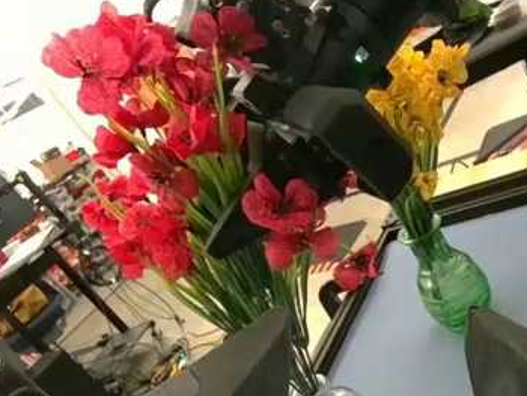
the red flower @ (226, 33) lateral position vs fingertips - left: 6.1 centimetres
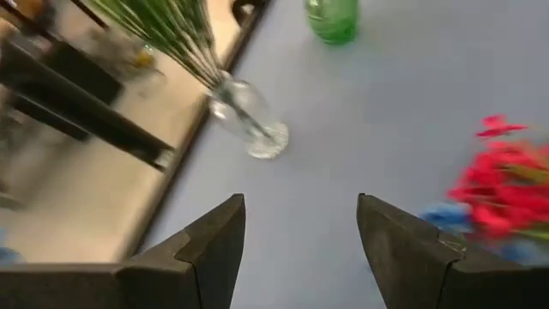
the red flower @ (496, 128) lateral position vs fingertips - right: 18.0 centimetres
